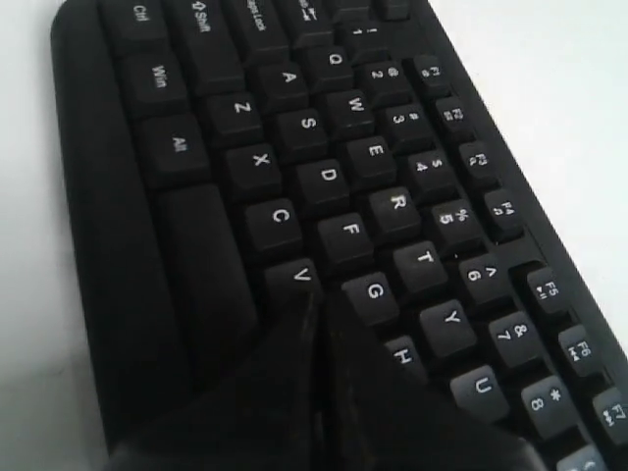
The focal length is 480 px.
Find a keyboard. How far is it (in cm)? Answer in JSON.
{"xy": [265, 152], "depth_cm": 14.6}
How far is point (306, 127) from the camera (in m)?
0.154
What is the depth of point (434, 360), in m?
0.132
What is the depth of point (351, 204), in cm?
14.9
